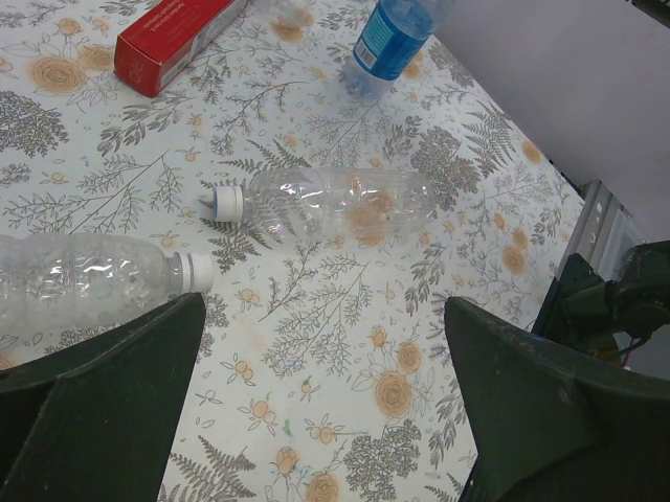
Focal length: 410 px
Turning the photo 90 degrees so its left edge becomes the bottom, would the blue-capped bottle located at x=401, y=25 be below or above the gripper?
above
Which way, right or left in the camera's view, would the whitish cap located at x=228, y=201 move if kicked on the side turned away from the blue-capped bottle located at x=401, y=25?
right
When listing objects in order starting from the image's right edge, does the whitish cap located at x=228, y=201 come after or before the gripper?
after
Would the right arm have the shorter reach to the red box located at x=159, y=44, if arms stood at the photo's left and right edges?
no
